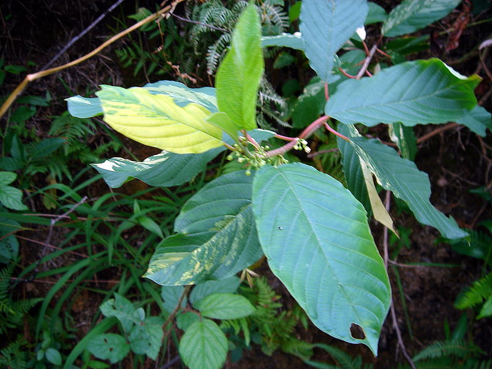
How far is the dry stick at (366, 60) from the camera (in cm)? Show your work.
Edge pixels: (375, 44), (355, 78)
Physical span: about 4.8 cm
Span in the image = sqrt((375 - 355)^2 + (78 - 44)^2) = 39 px
Focal length: about 480 px
Depth = focal length * physical span / span in the image = 480 * 4.8 / 39 = 59.1 cm
